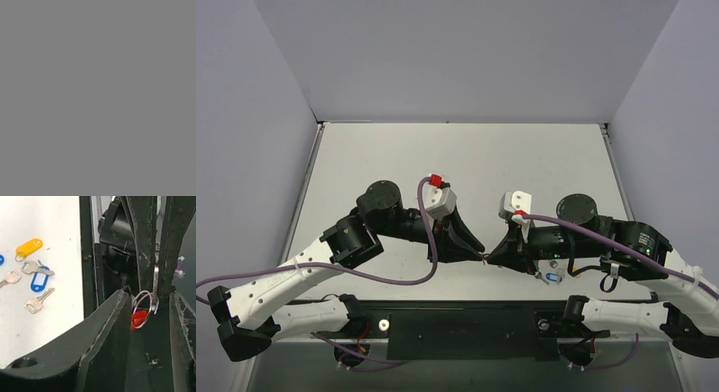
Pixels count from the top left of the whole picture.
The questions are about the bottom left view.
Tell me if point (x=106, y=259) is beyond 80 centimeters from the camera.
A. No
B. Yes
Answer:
A
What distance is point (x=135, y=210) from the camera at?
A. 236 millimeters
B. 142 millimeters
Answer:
B
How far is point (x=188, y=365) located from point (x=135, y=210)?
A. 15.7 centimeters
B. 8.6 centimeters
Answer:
B
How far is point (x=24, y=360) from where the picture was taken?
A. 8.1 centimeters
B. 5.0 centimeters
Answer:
A
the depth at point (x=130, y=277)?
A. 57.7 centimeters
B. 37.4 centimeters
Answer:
A
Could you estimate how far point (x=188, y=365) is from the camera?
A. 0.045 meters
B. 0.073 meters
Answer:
B
